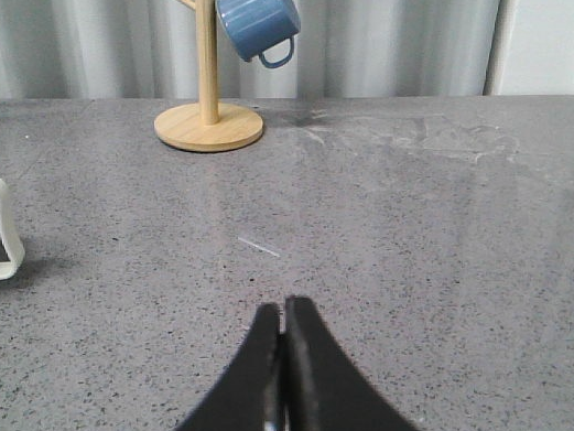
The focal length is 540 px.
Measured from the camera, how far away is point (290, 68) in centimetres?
73.7

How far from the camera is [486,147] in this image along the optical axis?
23.30 inches

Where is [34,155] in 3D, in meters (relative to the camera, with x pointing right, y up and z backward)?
(-0.264, 0.062, -0.566)

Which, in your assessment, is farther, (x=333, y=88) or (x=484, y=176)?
(x=333, y=88)

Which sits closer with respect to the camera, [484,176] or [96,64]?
[484,176]

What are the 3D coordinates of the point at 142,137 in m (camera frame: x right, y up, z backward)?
(-0.164, 0.089, -0.612)

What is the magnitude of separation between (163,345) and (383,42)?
548mm

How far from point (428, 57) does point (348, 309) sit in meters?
0.500

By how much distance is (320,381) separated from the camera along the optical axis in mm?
82

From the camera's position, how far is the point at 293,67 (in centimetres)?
73.8

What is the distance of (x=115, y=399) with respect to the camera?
11.58 inches

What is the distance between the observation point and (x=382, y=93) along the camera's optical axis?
765mm

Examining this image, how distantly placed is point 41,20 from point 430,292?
0.620 meters

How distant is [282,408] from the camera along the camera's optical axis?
86 millimetres

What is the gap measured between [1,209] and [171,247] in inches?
4.77

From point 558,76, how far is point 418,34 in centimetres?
20.1

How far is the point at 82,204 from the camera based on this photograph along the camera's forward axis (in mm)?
478

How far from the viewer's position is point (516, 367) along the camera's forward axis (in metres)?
0.314

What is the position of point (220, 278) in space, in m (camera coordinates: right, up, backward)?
(-0.047, -0.045, -0.385)

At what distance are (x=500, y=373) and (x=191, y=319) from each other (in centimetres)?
18.7

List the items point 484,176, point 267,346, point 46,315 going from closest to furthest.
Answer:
1. point 267,346
2. point 46,315
3. point 484,176

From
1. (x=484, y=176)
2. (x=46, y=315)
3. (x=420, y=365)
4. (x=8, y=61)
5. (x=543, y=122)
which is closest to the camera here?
(x=420, y=365)

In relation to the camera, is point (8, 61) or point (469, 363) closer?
point (469, 363)
